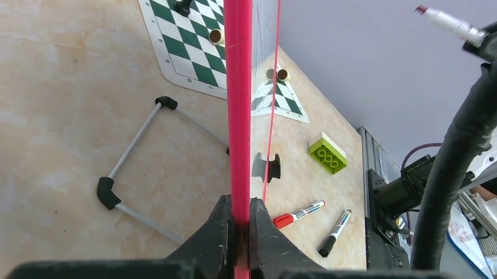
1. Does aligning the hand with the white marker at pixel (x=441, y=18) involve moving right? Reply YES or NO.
YES
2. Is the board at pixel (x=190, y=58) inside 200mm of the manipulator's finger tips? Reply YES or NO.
NO
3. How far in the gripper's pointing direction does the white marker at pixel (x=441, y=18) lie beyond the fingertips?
14.6cm
